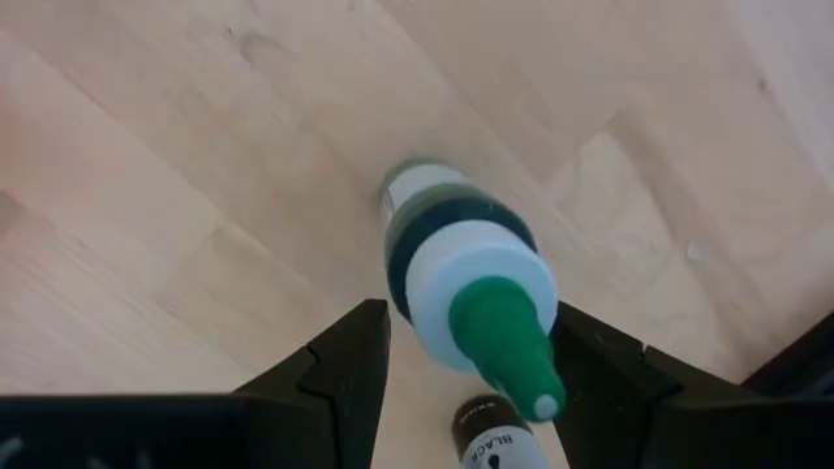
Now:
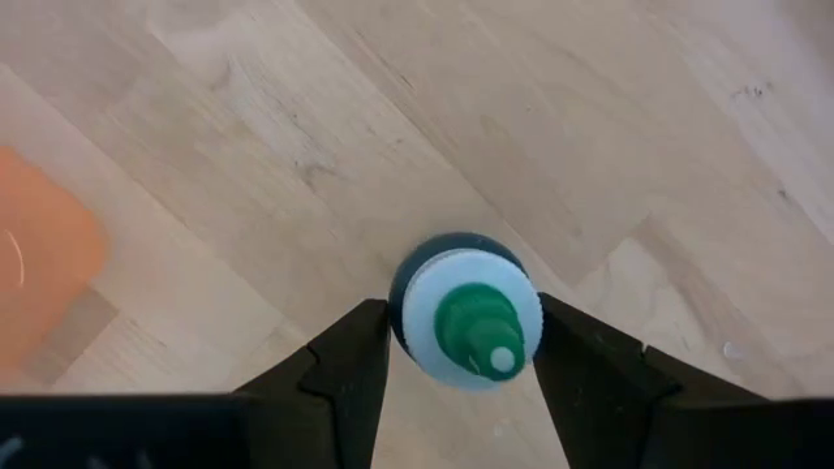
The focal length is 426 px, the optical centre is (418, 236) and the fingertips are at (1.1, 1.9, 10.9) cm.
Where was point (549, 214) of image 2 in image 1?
[521, 103]
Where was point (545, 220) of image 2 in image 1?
[517, 110]
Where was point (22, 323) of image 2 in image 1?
out of view
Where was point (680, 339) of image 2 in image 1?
[647, 241]
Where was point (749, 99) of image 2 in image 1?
out of view
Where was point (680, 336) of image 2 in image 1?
[647, 238]
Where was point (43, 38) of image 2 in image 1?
out of view
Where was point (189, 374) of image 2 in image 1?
[122, 279]
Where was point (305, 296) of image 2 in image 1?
[250, 194]
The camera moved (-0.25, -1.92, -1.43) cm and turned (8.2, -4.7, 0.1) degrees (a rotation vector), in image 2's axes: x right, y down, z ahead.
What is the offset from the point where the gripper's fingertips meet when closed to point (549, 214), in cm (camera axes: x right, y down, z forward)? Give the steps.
Same point in image 1: (521, 103)
Lens distortion: small
Corrected for the turn = (521, 103) rotated by (-8.2, 4.7, -0.1) degrees = (555, 165)
Shift in y = 165 - 214 = -49 px
Pixels from centre = 165 - 236 = -71 px
Depth = (focal length · move down - pixels from centre · move ahead) / shift = (426 · (-1.92) - (-71) · (-1.43)) / (-49) = (-817.92 - 101.53) / (-49) = -919.45 / (-49) = 18.8 cm
Right of the camera = (x - centre x) · depth / focal length = (549 - 418) · 18.8 / 426 = 5.8 cm
Down from the camera = (y - centre y) · depth / focal length = (214 - 236) · 18.8 / 426 = -1.0 cm
Offset = (right, down, depth) - fingertips = (5.8, -1.0, 18.8) - (1.1, 1.9, 10.9) = (4.7, -2.9, 7.9) cm
Between the fingers? no
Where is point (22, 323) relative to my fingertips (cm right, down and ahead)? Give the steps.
Same point in image 1: out of view, so can't triangulate
Estimated depth ≈ 17.5 cm
Right of the camera ≈ -16.5 cm
Down from the camera ≈ 3.6 cm
Offset = (right, down, depth) - fingertips = (-16.5, 3.6, 17.5) - (1.1, 1.9, 10.9) = (-17.6, 1.7, 6.6) cm
Between the fingers? no
